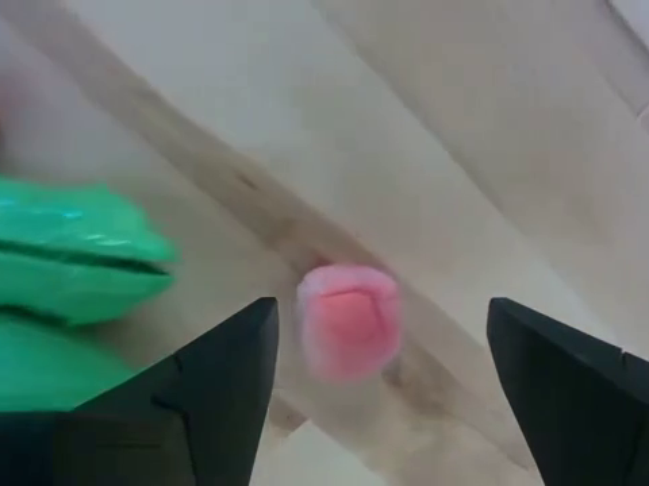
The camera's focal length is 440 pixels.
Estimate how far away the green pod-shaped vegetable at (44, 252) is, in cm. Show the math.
True span ≈ 3.2 cm
Endpoints: (38, 312), (52, 188)
Apparent span = √((52 - 38)² + (312 - 188)²) = 125 px
Depth = focal length × true span / apparent span = 440 × 3.2 / 125 = 11.3 cm
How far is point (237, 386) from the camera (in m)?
0.075
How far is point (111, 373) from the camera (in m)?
0.123
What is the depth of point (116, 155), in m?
0.119
